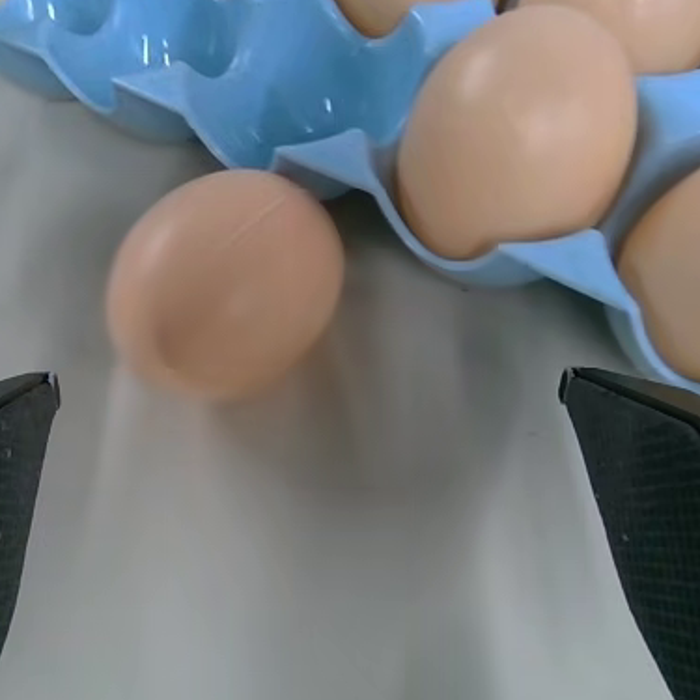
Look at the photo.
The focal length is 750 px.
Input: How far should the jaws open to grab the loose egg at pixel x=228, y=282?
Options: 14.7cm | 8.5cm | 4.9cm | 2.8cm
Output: 4.9cm
